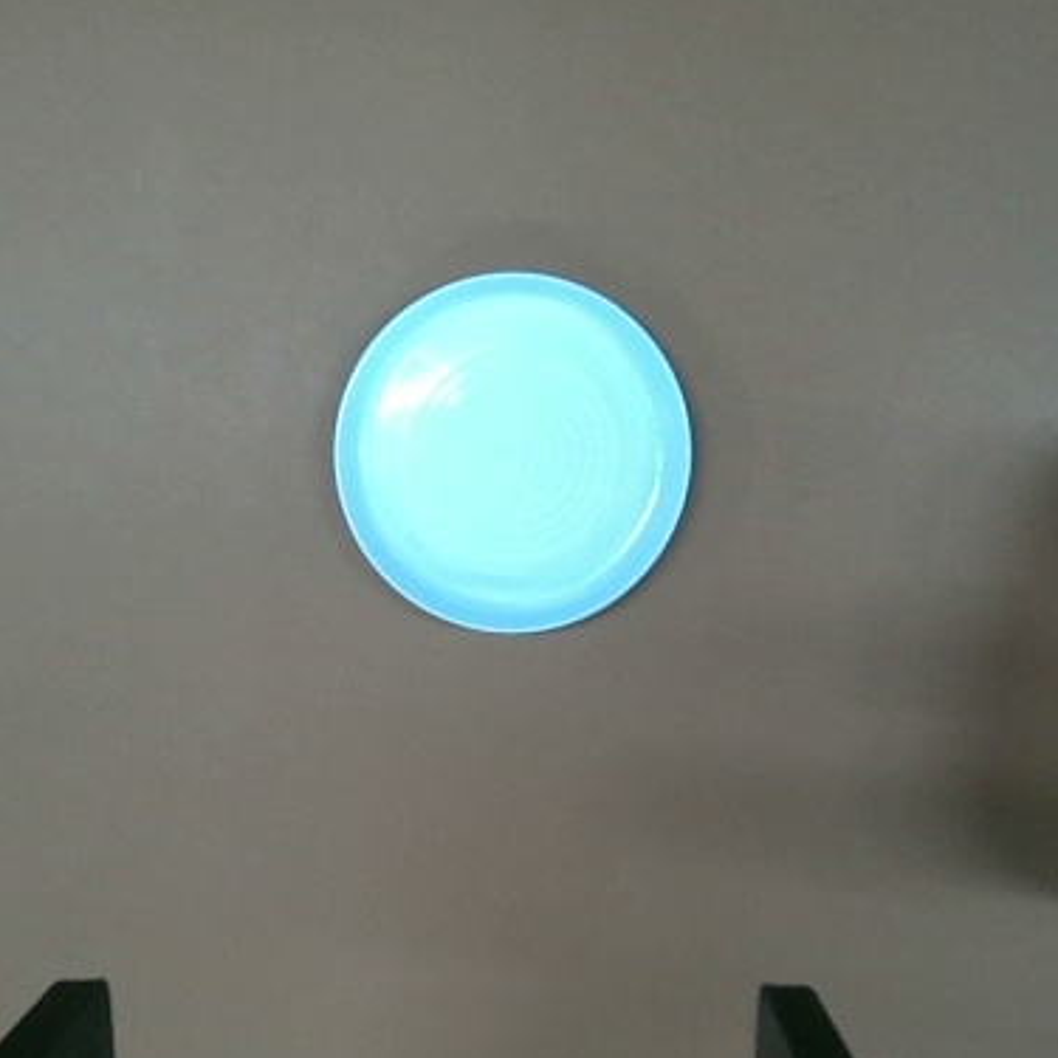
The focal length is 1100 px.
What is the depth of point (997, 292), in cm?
56.2
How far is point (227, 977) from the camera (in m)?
0.640
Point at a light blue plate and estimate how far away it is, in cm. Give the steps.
Pixel: (514, 450)
Endpoints: (513, 275), (513, 630)
Span in pixels = 630 - 275 = 355 px
Real span ≈ 18.4 cm
Distance = focal length · real span / span in pixels = 1100 · 18.4 / 355 = 57.0 cm
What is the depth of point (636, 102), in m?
0.558
